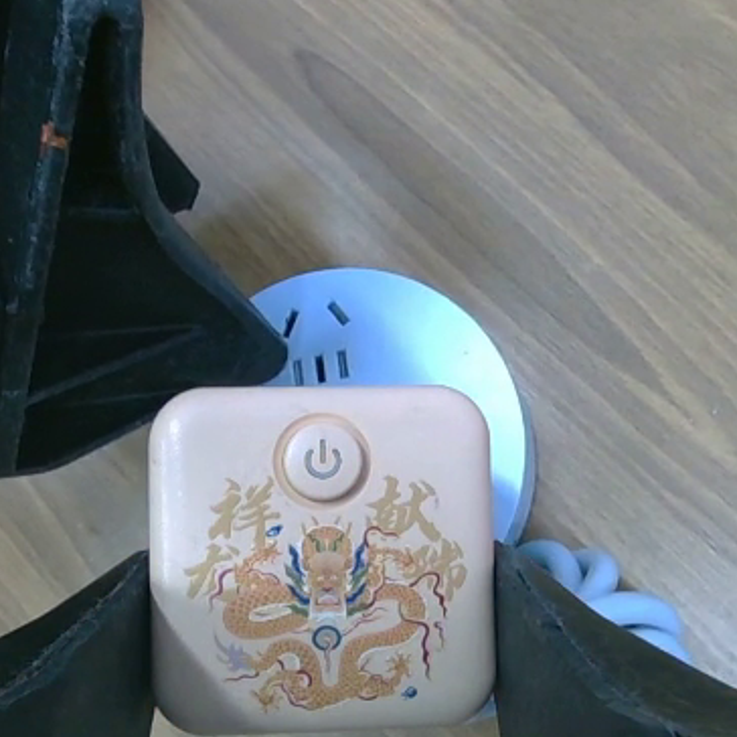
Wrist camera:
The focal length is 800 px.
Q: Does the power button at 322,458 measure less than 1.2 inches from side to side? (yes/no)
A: Yes
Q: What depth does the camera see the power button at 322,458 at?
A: 0.13 metres
